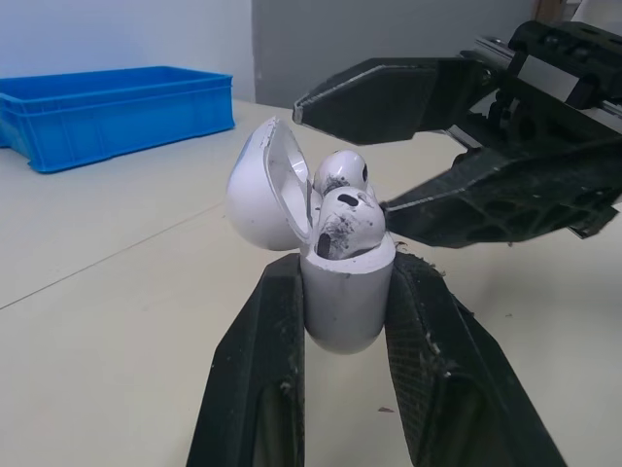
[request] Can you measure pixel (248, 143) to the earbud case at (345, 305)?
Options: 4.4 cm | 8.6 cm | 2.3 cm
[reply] 4.4 cm
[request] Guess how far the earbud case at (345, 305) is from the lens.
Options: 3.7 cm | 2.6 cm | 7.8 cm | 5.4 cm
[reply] 7.8 cm
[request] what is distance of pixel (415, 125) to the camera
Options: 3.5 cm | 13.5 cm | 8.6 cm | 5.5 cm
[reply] 13.5 cm
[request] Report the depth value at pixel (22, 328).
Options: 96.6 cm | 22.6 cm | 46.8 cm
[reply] 22.6 cm
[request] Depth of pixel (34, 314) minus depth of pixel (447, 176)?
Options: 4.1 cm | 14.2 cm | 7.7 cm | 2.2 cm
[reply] 14.2 cm
